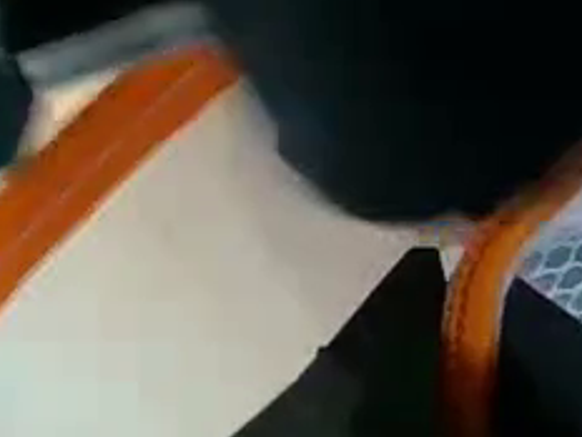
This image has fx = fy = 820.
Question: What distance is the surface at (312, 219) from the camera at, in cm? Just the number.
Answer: 18.5

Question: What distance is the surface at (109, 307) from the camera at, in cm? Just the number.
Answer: 19.4

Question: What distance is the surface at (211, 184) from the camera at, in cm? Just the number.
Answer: 18.6

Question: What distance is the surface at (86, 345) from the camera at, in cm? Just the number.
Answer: 19.7

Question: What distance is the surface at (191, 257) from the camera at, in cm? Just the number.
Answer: 19.0

